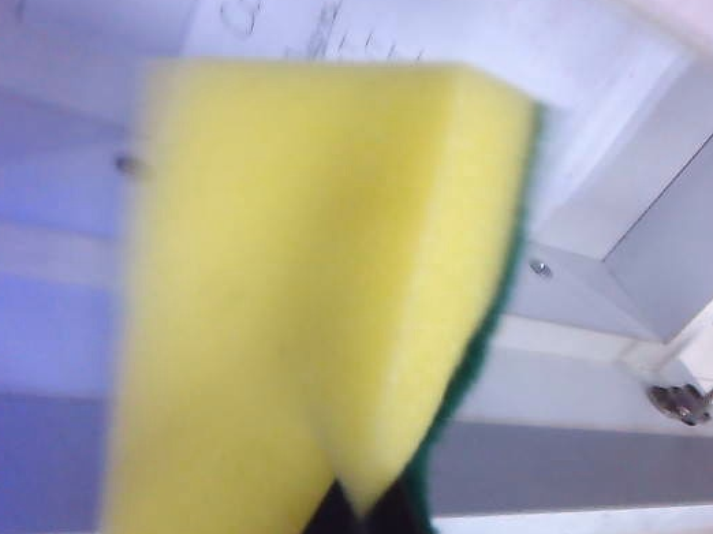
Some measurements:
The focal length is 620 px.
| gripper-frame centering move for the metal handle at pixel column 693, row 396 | 13.8 cm right and 15.2 cm down |
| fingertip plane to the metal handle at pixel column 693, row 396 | 16.2 cm |
